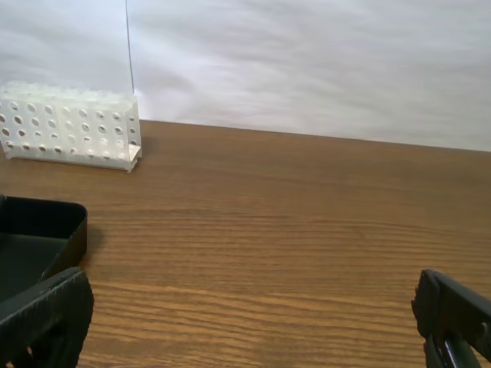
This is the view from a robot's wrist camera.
The separation between the fingertips and the black tray at <32, 244> measures 323mm.
